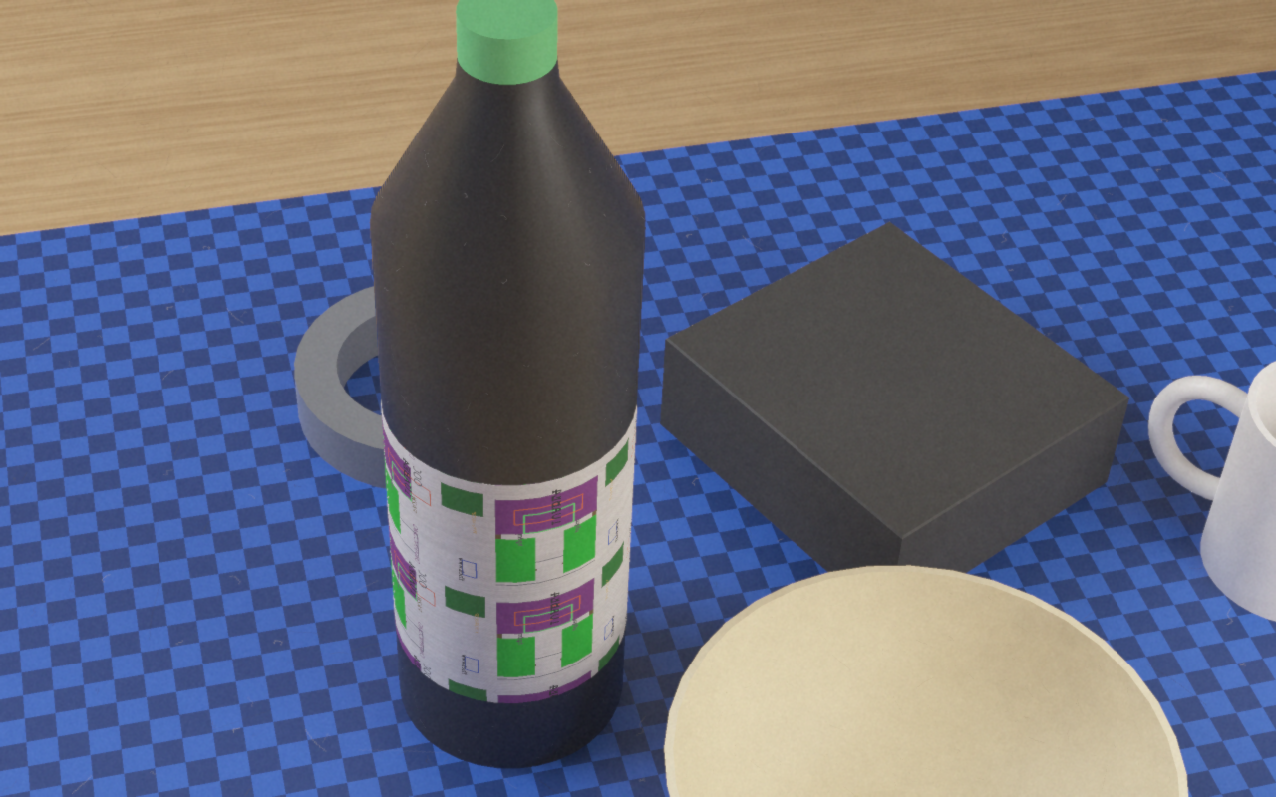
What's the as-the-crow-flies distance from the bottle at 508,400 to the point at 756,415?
22.2 centimetres
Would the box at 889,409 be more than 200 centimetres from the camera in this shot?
Nope
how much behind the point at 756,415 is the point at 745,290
13.6 centimetres
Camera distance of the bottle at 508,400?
68.0 centimetres
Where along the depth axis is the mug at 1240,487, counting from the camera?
86.0 centimetres
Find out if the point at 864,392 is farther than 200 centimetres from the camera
Nope
